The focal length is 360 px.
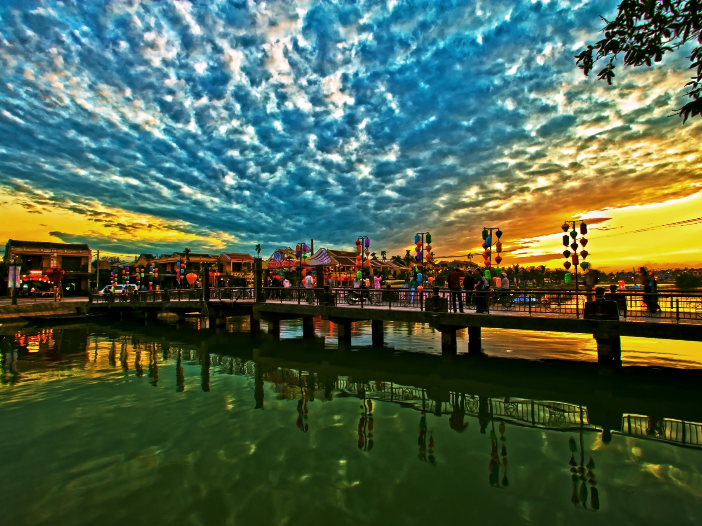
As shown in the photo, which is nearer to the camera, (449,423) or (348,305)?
(449,423)

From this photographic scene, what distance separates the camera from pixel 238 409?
1009 centimetres

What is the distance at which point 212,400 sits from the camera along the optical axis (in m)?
10.9

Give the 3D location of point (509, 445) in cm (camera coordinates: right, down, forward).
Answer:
(345, 395, 754)

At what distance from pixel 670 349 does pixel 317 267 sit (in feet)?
65.4

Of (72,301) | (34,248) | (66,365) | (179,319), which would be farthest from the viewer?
(34,248)

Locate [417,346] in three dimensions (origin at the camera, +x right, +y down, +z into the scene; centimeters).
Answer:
(362, 451, 1897)

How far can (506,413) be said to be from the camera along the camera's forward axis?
9.41 metres

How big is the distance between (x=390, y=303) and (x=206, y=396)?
9024 mm

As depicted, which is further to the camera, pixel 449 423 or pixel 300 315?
pixel 300 315

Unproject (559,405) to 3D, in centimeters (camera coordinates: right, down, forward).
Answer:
(594, 406, 981)

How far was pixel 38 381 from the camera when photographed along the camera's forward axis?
1385 cm

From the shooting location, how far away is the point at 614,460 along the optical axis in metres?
6.71

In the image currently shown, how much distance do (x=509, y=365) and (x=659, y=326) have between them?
5.27 meters

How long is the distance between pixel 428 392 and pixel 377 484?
5808 mm

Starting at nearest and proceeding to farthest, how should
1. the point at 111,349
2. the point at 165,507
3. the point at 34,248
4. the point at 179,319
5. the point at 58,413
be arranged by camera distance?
the point at 165,507 < the point at 58,413 < the point at 111,349 < the point at 179,319 < the point at 34,248

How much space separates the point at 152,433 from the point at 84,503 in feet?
8.66

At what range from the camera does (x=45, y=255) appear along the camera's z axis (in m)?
57.3

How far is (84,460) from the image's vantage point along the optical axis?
284 inches

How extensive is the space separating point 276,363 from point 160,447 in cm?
881

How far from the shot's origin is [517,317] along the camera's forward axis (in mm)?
13500

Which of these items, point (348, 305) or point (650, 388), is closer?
point (650, 388)

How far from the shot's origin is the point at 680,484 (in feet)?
18.9
